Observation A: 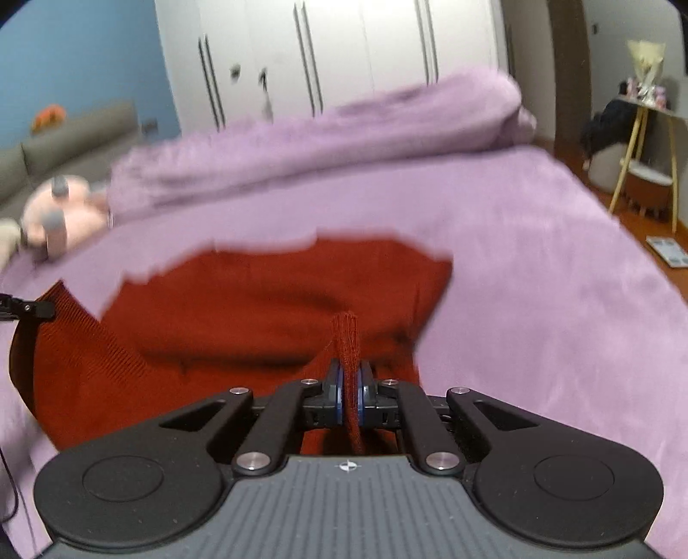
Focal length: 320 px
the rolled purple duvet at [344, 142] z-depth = 28 in
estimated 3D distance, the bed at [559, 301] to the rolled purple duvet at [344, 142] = 24 in
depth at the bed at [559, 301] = 10 in
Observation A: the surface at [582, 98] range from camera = 74 in
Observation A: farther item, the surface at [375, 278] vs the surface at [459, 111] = the surface at [459, 111]
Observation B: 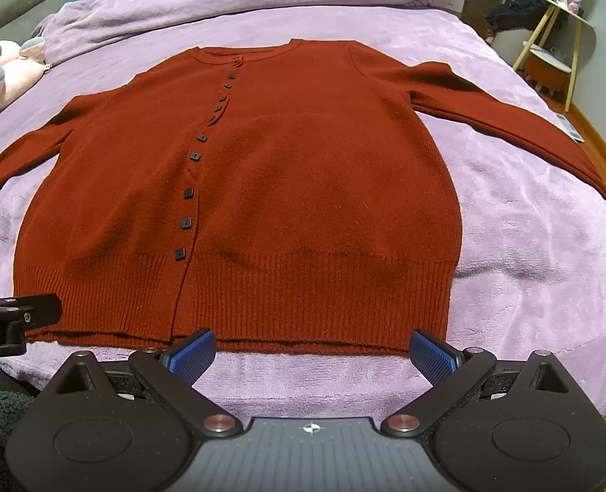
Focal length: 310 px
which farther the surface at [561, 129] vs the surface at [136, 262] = the surface at [561, 129]
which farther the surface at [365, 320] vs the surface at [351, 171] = the surface at [351, 171]
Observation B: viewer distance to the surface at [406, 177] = 11 in
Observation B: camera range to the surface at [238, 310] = 9 in
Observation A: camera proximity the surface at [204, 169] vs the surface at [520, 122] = the surface at [520, 122]
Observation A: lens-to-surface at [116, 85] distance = 56 in
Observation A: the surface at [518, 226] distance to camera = 15 in
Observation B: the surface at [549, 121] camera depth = 15 in
